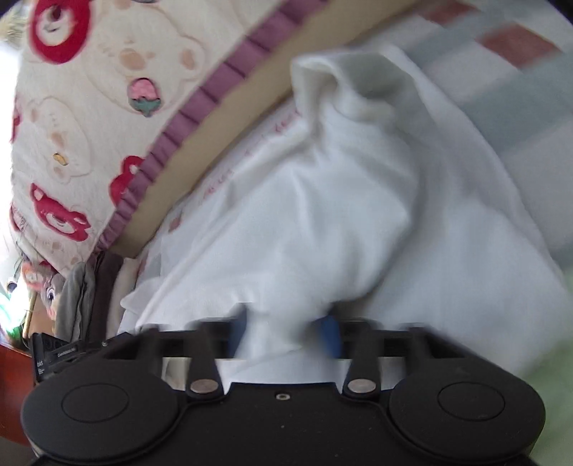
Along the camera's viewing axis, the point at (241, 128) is 42.9 cm out.
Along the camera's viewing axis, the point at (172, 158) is 49.2 cm out.
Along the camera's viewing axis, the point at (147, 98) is 37.4 cm out.
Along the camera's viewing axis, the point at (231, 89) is 36.4 cm out.
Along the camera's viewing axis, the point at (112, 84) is 34.0 cm out.
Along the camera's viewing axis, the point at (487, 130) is 16.0 cm out.
